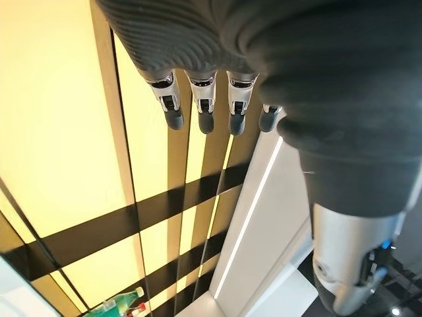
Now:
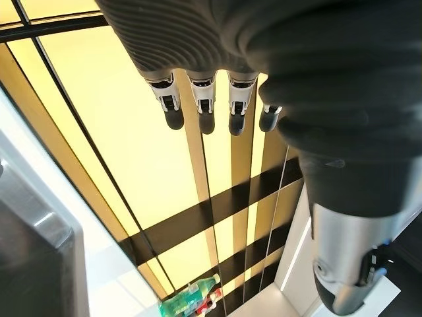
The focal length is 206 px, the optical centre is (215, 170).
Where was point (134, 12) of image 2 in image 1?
on the gripper
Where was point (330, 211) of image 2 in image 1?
on the gripper
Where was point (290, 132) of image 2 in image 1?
on the gripper
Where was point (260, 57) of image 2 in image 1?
on the gripper
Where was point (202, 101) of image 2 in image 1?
on the gripper
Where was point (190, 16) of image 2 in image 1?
on the gripper
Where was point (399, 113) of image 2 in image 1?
on the gripper
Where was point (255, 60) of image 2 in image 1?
on the gripper
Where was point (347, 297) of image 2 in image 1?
on the gripper
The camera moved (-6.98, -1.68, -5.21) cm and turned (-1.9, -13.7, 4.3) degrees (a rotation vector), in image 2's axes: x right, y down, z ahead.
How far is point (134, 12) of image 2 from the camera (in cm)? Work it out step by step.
Same point in image 1: it moves with the camera, so can't triangulate
Depth by eye ~ 6.6 cm
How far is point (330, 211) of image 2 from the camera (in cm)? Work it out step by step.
Same point in image 1: it moves with the camera, so can't triangulate
Depth by eye ~ 8.2 cm
